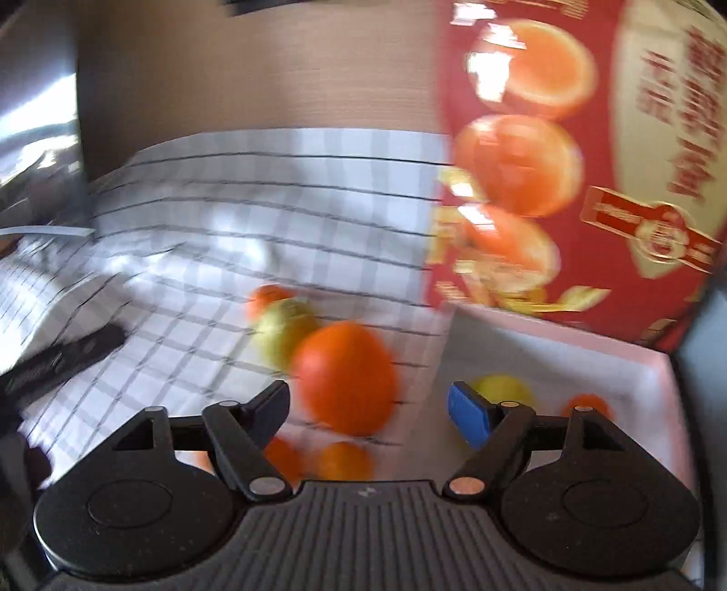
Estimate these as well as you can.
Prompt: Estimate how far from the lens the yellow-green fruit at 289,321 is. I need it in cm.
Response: around 24 cm

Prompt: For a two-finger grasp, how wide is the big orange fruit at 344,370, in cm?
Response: around 6 cm

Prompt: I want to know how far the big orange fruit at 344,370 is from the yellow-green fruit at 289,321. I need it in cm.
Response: around 6 cm

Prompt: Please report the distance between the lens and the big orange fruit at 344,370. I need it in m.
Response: around 0.20 m

